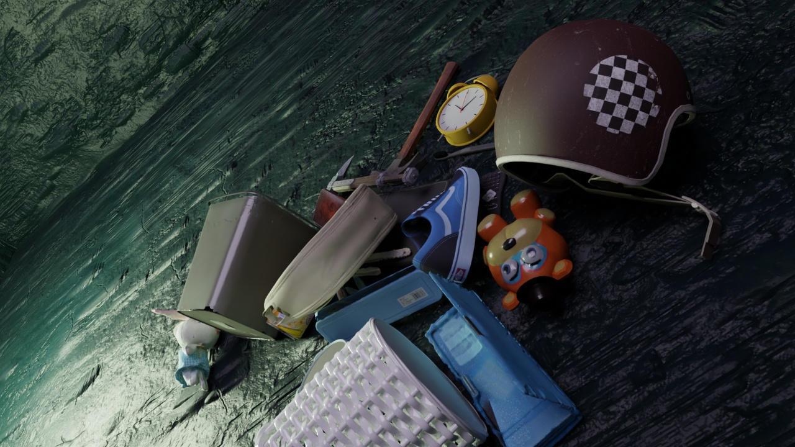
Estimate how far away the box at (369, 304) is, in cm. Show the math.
Opposite edges: (319, 333), (433, 279)
Physical size parallel to the image plane ≈ 18.8 cm
Size in the image = sqrt((433 - 319)^2 + (333 - 279)^2) = 126 px
Focal length ≈ 570 px
Depth = focal length * physical size / size in the image = 570 * 18.8 / 126 = 85.0 cm
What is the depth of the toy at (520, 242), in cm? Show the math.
Opposite edges: (511, 199), (555, 304)
Physical size parallel to the image plane ≈ 14.5 cm
Size in the image = sqrt((555 - 511)^2 + (304 - 199)^2) = 114 px
Depth = focal length * physical size / size in the image = 570 * 14.5 / 114 = 72.5 cm
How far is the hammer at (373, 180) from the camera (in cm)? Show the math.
Opposite edges: (321, 191), (418, 176)
Physical size parallel to the image plane ≈ 18.4 cm
Size in the image = sqrt((418 - 321)^2 + (191 - 176)^2) = 98 px
Depth = focal length * physical size / size in the image = 570 * 18.4 / 98 = 107.0 cm
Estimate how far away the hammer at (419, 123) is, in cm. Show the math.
Opposite edges: (458, 67), (381, 180)
Physical size parallel to the image plane ≈ 26.9 cm
Size in the image = sqrt((458 - 381)^2 + (180 - 67)^2) = 137 px
Depth = focal length * physical size / size in the image = 570 * 26.9 / 137 = 111.9 cm
